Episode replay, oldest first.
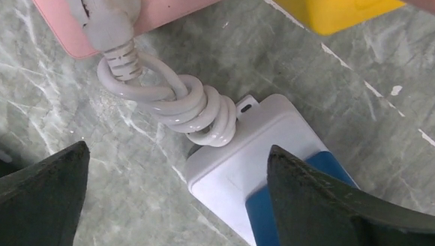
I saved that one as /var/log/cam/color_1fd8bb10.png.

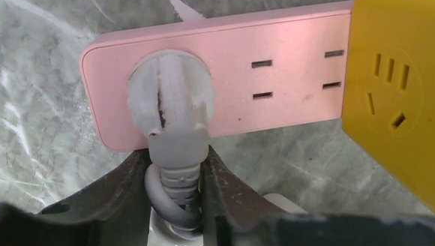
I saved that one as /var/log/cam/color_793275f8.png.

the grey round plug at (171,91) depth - 103 mm
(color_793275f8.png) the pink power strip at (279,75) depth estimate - 124 mm
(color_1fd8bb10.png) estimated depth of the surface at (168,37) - 180 mm
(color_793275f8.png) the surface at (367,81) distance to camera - 116 mm
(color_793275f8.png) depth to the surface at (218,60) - 116 mm
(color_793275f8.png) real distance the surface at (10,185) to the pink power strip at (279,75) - 138 mm
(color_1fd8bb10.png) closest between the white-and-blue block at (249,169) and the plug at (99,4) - the plug
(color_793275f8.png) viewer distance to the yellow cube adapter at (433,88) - 89 mm
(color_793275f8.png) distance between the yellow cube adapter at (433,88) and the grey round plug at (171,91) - 73 mm
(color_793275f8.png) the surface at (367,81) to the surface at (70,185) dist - 142 mm
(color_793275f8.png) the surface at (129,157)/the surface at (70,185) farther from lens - the surface at (70,185)
